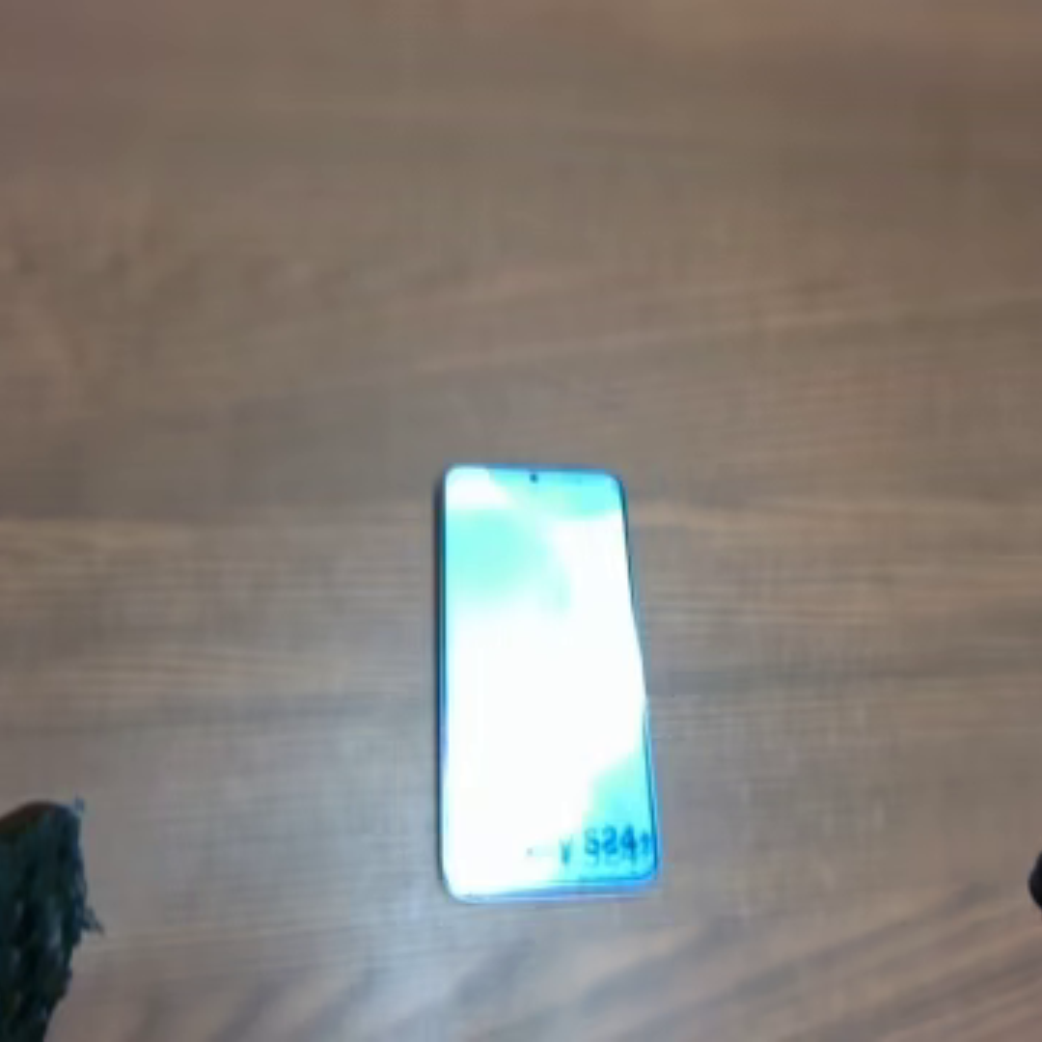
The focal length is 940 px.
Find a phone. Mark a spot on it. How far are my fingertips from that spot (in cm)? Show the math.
Where the fingertips would meet: pixel (528, 855), depth ≈ 9.5 cm
Phone: pixel (545, 722), depth ≈ 34.0 cm
Ahead = object depth − fingertip depth = 34.0 − 9.5 = 24.5 cm
Right of the fingertips ≈ 0.4 cm
Down from the fingertips ≈ 3.8 cm
Distance = √(ahead² + right² + down²) = √(24.5² + 0.4² + 3.8²) = 24.8 cm
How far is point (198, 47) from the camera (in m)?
0.449
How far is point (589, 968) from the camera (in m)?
0.313
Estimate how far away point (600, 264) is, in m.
0.445
